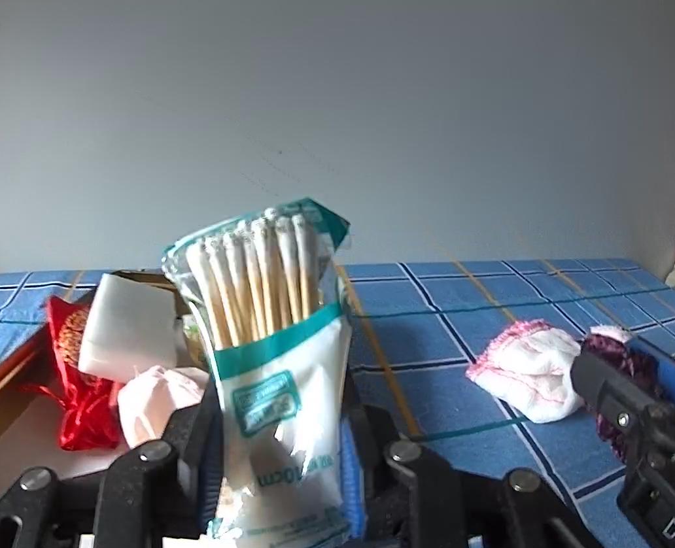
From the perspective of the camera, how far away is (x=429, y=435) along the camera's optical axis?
0.24 metres

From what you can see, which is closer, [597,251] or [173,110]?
[173,110]

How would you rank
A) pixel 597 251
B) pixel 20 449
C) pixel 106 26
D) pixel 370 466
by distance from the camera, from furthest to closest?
pixel 597 251 → pixel 106 26 → pixel 20 449 → pixel 370 466

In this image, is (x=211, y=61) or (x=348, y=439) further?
(x=211, y=61)

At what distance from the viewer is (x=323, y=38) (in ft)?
1.24

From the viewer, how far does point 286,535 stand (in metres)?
0.08

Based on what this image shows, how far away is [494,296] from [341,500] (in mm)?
385

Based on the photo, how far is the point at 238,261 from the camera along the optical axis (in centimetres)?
11.4

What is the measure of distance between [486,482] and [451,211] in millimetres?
451

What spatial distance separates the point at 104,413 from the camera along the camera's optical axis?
194 millimetres

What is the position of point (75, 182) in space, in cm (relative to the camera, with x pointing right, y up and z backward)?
(-29.8, 10.8, -38.1)

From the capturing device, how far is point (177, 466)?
2.76 inches

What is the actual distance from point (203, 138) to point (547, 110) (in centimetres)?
44.6

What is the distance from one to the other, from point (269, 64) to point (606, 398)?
410 mm

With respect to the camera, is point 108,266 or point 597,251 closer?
point 108,266

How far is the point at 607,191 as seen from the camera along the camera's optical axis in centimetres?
53.6

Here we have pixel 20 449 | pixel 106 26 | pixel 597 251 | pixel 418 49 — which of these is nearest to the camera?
pixel 20 449

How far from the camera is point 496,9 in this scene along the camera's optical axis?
0.39 meters

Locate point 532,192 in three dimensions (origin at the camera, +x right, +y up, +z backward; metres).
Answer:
(0.277, 0.112, -0.506)

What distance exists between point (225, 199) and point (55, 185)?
0.21m

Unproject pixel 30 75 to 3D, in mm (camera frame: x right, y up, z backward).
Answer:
(-341, 233, -314)

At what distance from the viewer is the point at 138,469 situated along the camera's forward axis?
0.07 meters

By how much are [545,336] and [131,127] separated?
45.5cm
